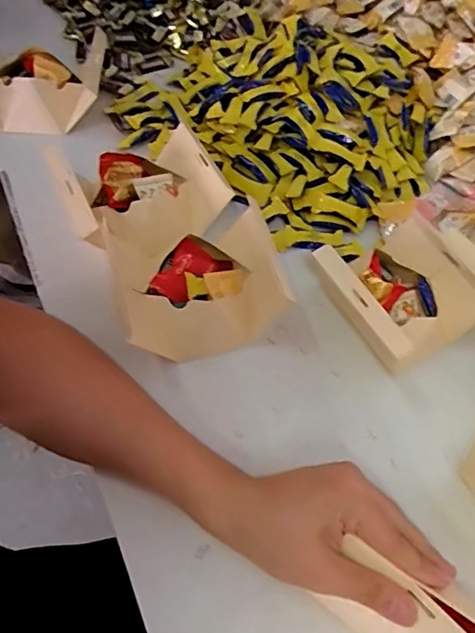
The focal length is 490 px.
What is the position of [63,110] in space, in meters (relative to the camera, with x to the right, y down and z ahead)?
(-0.228, -0.270, 0.639)

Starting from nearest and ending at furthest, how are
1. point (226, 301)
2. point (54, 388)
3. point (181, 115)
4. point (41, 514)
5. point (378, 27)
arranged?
point (54, 388)
point (226, 301)
point (181, 115)
point (378, 27)
point (41, 514)

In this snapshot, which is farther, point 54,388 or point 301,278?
point 301,278

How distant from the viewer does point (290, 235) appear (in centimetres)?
54.7

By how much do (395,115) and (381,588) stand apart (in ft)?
1.813

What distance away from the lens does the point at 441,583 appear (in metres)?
0.334

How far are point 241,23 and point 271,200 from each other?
0.333 meters

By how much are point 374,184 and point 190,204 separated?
229 mm

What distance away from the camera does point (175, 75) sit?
0.693 metres

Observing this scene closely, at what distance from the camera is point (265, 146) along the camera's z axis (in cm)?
59.8

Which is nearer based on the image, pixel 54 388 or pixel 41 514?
pixel 54 388

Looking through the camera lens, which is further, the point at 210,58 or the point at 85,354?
the point at 210,58

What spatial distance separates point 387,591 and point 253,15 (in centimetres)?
73.1

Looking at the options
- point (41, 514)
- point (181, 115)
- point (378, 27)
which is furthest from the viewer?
point (41, 514)

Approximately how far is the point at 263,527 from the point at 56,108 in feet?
1.882

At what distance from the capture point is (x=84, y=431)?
0.359m

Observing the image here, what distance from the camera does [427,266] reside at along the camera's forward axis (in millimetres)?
499

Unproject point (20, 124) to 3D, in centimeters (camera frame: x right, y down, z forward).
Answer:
(-29.9, -26.5, 67.2)

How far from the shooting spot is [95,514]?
1039mm

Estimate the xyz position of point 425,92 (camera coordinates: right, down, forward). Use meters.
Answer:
(0.248, -0.296, 0.645)

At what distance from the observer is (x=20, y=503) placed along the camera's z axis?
101.3 centimetres

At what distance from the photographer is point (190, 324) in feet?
1.462

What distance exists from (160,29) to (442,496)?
71.5 centimetres
